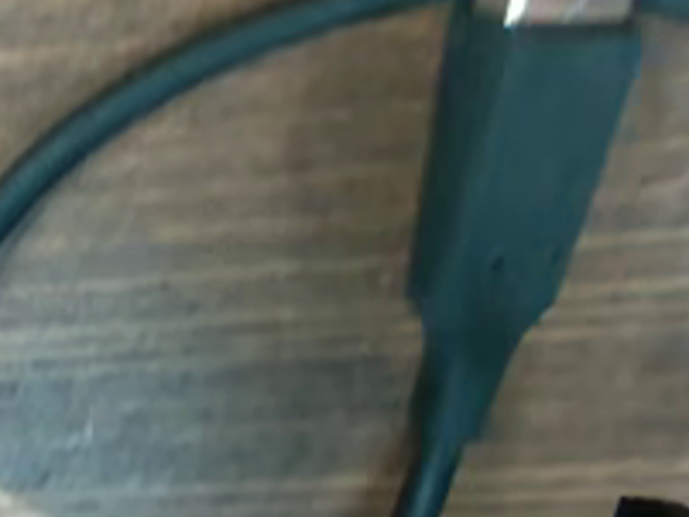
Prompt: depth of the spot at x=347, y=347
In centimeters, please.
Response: 11.1

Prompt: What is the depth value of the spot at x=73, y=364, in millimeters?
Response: 112

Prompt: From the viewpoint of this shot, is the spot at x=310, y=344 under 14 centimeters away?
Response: Yes

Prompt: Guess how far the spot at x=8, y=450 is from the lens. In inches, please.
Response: 4.6

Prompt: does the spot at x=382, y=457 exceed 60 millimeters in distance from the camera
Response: Yes

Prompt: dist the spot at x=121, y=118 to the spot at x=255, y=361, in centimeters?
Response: 2.9

